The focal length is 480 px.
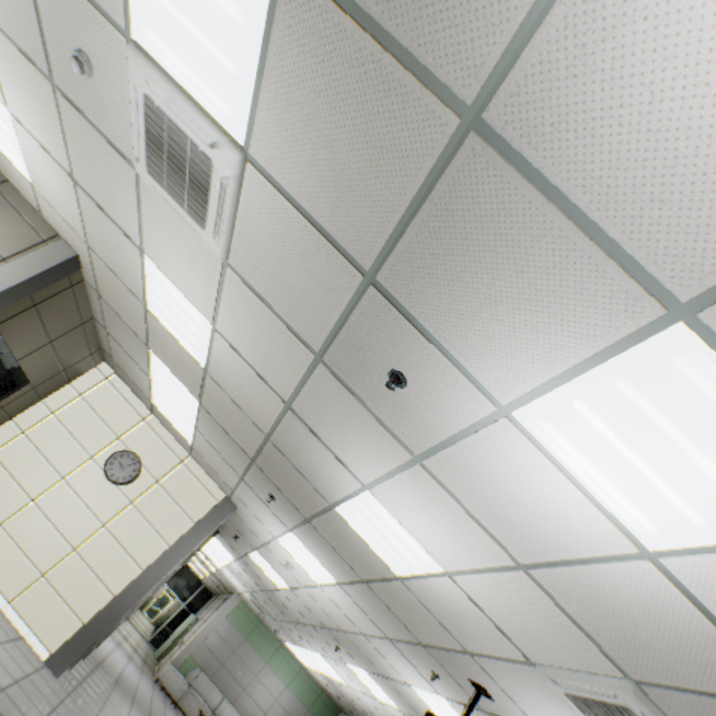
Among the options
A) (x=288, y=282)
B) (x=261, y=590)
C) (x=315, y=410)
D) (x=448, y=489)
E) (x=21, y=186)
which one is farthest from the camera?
(x=261, y=590)

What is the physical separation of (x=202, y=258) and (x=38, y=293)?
3.39 metres

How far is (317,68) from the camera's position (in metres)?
2.09

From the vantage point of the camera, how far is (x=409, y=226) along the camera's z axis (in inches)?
89.0

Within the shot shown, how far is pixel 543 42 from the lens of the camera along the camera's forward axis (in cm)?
153

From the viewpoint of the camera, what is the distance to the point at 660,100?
143 centimetres

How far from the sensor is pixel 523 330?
2.18 meters

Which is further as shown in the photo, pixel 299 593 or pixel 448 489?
pixel 299 593

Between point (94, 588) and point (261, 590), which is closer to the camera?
point (94, 588)

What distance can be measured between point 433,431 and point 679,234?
5.89ft

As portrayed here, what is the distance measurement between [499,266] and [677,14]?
3.08 ft

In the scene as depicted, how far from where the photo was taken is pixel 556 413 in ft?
7.65

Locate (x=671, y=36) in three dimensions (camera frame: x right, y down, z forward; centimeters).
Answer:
(82, -84, 134)

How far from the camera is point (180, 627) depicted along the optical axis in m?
20.0

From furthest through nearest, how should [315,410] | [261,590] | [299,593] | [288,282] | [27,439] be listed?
1. [261,590]
2. [299,593]
3. [27,439]
4. [315,410]
5. [288,282]

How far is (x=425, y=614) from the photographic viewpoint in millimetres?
5054

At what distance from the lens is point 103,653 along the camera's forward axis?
10.3 m

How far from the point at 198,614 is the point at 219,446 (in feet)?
60.5

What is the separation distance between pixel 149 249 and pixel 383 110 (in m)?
3.05

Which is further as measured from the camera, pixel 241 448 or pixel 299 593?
pixel 299 593

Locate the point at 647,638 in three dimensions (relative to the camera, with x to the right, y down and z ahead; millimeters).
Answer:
(1678, 1639, 2864)

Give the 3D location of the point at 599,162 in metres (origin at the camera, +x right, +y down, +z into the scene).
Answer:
(0.77, -0.63, 1.62)

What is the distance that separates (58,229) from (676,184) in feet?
20.9
